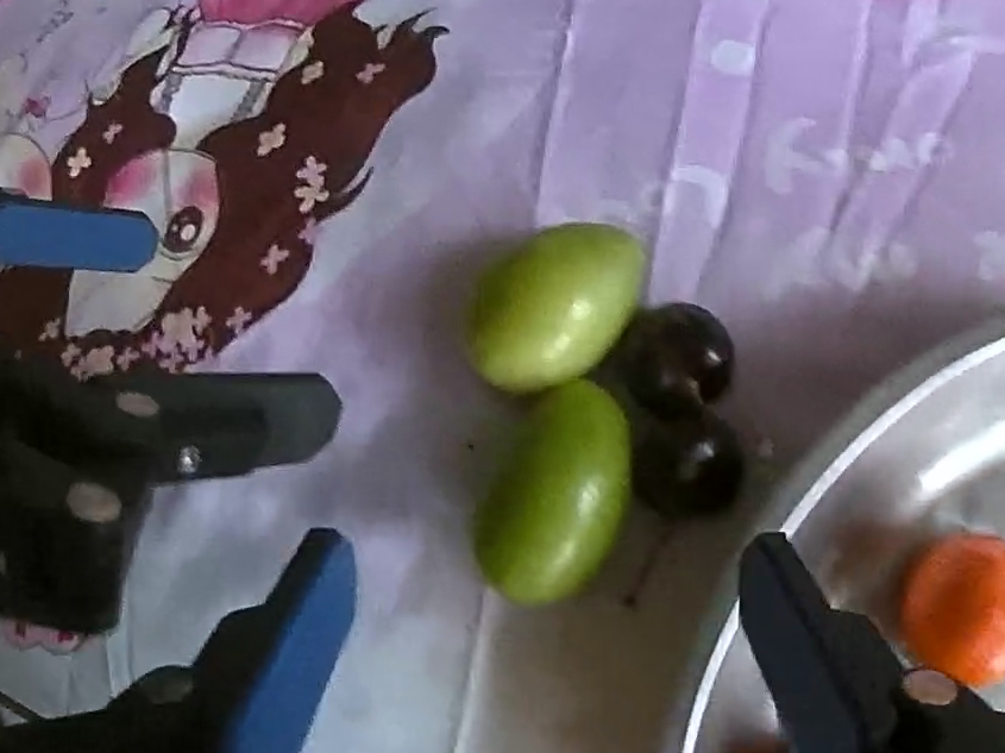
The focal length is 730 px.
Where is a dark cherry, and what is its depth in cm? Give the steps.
Pixel: (674, 355)
Opposite edges: (622, 371), (733, 348)
Apparent size = √((733 - 622)² + (371 - 348)²) = 113 px
True size ≈ 2.8 cm
Distance = focal length · true size / apparent size = 730 · 2.8 / 113 = 18.1 cm
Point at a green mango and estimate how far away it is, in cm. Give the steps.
Pixel: (548, 521)
Opposite edges: (508, 597), (614, 400)
Apparent size = √((614 - 508)² + (597 - 400)²) = 224 px
True size ≈ 5.5 cm
Distance = focal length · true size / apparent size = 730 · 5.5 / 224 = 17.9 cm
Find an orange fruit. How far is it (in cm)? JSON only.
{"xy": [972, 591], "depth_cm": 13.5}
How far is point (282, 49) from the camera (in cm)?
26.7
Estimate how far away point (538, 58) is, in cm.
23.1
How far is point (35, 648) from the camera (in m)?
0.220
